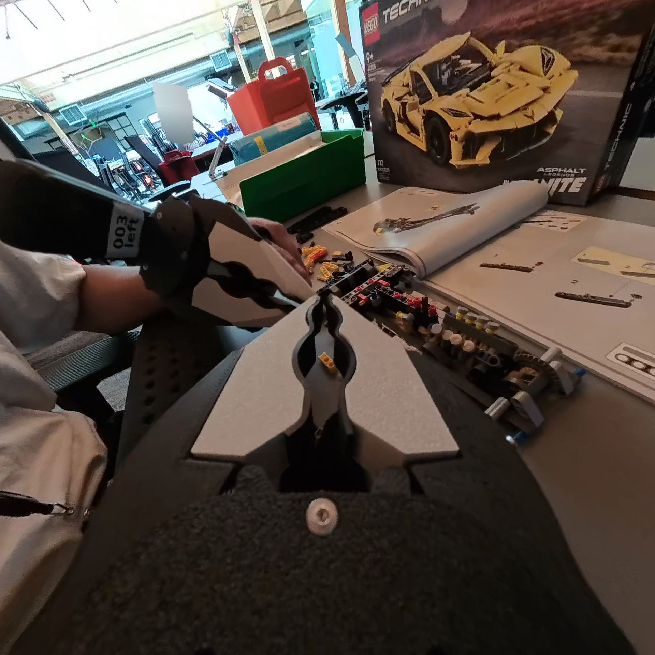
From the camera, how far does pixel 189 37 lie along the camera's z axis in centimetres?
455.5

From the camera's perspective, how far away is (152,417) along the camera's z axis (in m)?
0.23

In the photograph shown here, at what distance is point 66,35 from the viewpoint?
13.087 feet

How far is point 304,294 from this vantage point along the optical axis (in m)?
0.17

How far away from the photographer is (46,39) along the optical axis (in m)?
3.93

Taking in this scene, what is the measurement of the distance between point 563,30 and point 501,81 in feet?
0.21

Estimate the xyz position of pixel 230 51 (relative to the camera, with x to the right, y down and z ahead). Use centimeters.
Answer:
(-171.7, -490.1, 487.7)

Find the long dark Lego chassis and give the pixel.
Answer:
(443, 340)

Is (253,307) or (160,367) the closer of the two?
(253,307)

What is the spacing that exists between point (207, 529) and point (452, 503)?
0.05 metres

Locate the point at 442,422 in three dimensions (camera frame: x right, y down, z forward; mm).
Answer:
(30, 25, 71)

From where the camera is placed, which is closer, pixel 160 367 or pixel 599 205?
pixel 160 367

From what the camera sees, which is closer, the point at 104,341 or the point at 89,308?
the point at 89,308

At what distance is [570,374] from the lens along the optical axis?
178mm

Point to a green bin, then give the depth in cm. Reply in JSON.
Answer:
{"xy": [304, 177], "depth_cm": 55.3}

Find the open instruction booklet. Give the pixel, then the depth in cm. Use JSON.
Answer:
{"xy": [461, 248], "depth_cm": 30.5}

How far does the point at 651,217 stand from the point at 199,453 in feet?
1.44

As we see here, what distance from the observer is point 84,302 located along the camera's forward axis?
1.211 feet

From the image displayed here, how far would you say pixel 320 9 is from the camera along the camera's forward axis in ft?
15.09

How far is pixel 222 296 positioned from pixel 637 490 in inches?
10.07
